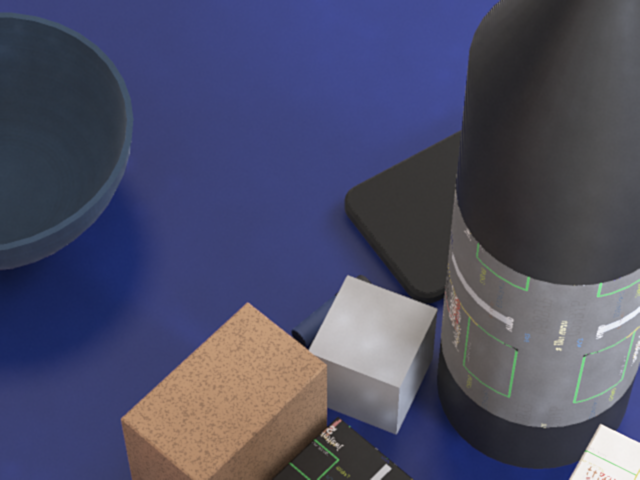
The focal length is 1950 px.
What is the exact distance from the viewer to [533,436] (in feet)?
2.764

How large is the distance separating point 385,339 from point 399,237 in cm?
8.5

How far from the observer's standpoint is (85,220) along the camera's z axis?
882mm

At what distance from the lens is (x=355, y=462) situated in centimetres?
83.8

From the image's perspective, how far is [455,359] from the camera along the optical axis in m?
0.834

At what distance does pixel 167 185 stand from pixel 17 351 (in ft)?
0.374

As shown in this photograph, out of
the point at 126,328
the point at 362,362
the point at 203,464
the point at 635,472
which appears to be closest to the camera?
the point at 635,472

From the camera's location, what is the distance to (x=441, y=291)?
91.0 centimetres

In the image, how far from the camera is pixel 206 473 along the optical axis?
2.592 ft

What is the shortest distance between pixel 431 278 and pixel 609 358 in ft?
0.454

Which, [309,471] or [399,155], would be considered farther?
[399,155]

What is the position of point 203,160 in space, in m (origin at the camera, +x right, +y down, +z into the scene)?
(-0.057, -0.039, 0.960)

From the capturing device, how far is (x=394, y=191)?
37.01 inches

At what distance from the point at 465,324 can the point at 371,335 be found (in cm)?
6.5

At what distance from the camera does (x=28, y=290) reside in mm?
919

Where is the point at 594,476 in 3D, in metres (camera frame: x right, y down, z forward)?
(0.092, 0.079, 0.651)

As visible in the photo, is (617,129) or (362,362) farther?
(362,362)
